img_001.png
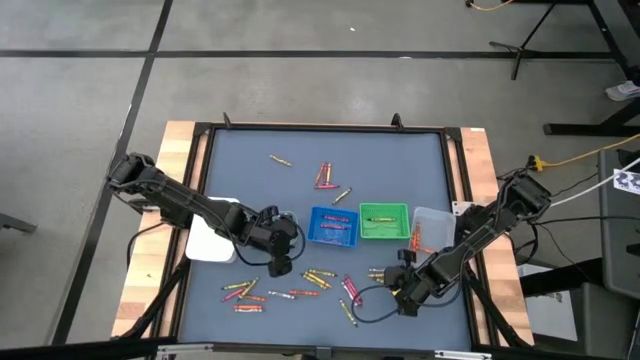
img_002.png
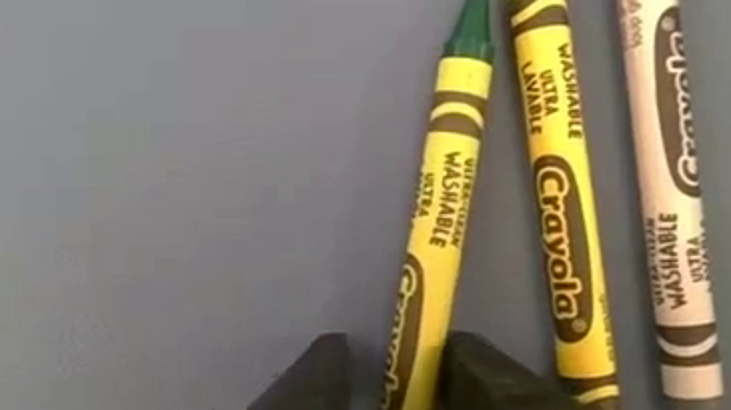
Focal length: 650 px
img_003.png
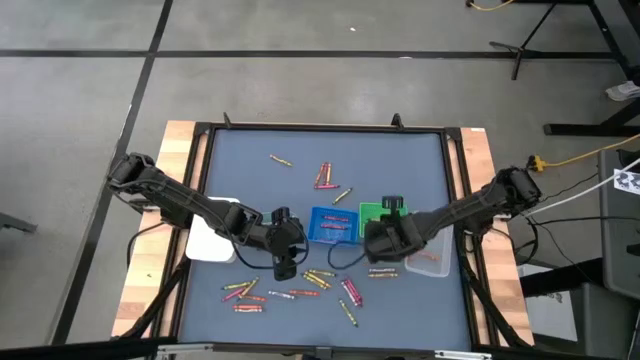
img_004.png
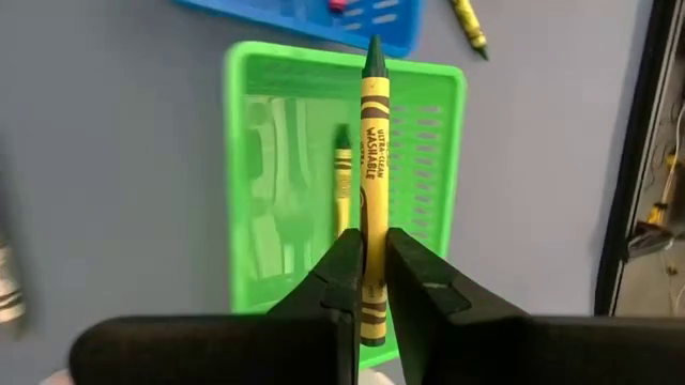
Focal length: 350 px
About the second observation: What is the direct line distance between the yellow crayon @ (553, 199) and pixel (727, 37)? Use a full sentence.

The distance separating the yellow crayon @ (553, 199) and pixel (727, 37) is roughly 0.038 meters.

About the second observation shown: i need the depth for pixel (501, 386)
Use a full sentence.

The range from the camera to pixel (501, 386) is 0.081 meters.

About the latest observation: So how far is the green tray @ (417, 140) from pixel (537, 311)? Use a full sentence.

The segment joining the green tray @ (417, 140) and pixel (537, 311) has a length of 0.265 meters.

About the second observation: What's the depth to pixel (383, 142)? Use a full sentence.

The image puts pixel (383, 142) at a depth of 0.105 meters.

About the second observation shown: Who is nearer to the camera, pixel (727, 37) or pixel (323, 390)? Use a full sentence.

Of pixel (323, 390) and pixel (727, 37), the one nearer the lens is pixel (323, 390).

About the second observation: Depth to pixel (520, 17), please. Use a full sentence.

The distance from the camera to pixel (520, 17) is 0.100 meters.

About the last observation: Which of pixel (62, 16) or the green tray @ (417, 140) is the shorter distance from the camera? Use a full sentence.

Of pixel (62, 16) and the green tray @ (417, 140), the lower depth value goes to pixel (62, 16).

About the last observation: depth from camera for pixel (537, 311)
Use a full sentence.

The z-distance from the camera to pixel (537, 311) is 0.349 meters.

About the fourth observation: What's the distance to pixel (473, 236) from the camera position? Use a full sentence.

The depth of pixel (473, 236) is 0.281 meters.

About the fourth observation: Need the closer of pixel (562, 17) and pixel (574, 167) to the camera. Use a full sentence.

Pixel (562, 17) and pixel (574, 167) differ in depth, and the closer of them is pixel (562, 17).

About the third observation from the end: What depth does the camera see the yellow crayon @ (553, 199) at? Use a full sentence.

Seen from the camera, the yellow crayon @ (553, 199) lies at a depth of 0.099 meters.

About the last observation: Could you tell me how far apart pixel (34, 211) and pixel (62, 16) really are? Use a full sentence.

Pixel (34, 211) and pixel (62, 16) sit about 0.081 meters from each other.

